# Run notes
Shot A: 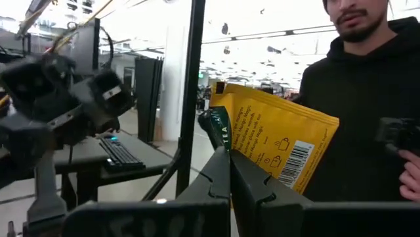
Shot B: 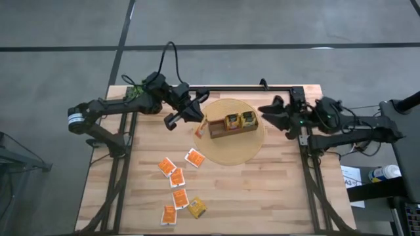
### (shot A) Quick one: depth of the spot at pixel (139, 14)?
Close to 4133 millimetres.

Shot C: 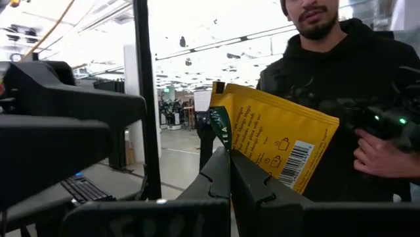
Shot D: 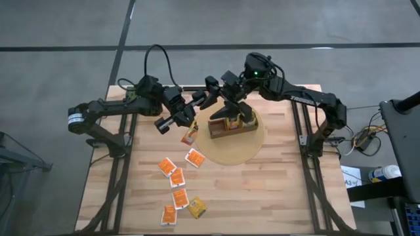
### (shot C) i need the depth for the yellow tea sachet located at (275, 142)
116 millimetres from the camera.

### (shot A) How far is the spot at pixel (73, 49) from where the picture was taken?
Estimated at 889 millimetres.

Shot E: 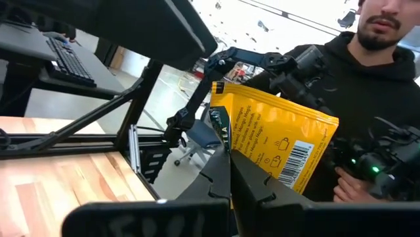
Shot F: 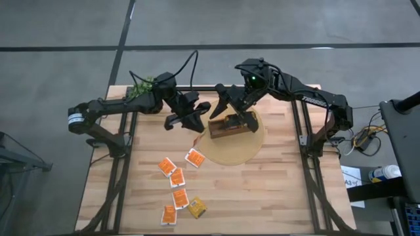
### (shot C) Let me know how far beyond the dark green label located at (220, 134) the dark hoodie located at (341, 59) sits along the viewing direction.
Around 475 millimetres, I think.

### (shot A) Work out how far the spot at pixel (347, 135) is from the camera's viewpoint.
540 millimetres.

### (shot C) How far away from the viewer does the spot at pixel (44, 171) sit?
71 millimetres.

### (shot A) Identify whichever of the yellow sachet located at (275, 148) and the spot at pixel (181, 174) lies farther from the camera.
The spot at pixel (181, 174) is further.

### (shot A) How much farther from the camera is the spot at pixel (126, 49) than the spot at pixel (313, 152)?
Depth difference is 4171 millimetres.

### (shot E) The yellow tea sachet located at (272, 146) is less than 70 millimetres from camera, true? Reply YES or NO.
NO

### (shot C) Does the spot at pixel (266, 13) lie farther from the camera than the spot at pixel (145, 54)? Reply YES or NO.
YES

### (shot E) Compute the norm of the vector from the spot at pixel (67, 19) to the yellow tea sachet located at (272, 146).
Around 105 millimetres.

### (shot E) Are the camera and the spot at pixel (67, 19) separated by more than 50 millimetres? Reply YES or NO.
YES

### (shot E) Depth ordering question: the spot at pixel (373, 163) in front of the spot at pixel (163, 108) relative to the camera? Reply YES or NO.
YES

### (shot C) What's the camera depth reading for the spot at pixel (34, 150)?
Roughly 69 millimetres.

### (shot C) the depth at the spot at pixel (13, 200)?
Its depth is about 69 millimetres.

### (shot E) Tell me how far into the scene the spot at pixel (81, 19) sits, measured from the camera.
73 millimetres.

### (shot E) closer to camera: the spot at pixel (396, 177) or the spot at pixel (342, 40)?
It looks like the spot at pixel (396, 177) is nearer.

